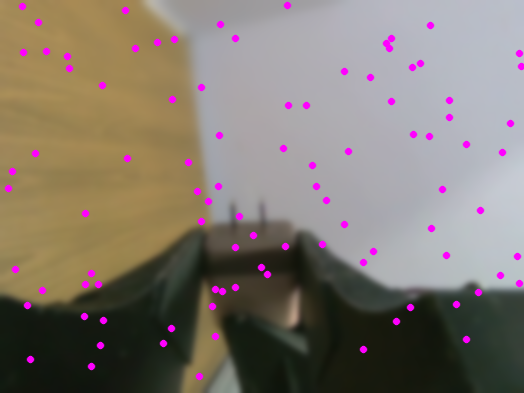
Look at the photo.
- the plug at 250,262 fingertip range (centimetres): 2.2
